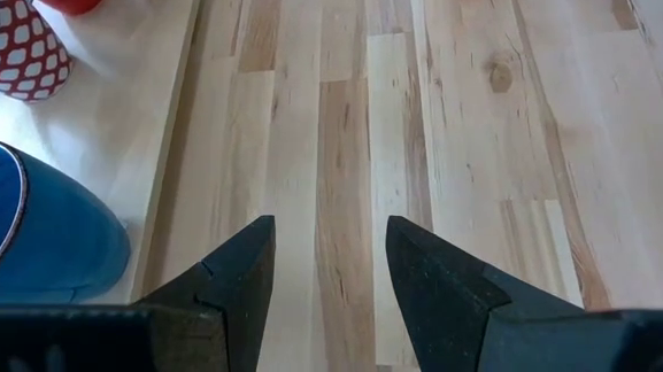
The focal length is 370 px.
1. If you swept your gaze across the photo from one side edge to the other, which edge, left or right, should you start from to reach the blue mug at (30, 240) as early as possible?
left
2. If someone viewed this photo upside down, would the blue mug at (30, 240) look higher than the red-patterned white mug at (13, 57) to them?
yes
3. If this photo were mirrored left to right, would the blue mug at (30, 240) end up on the right half?
yes
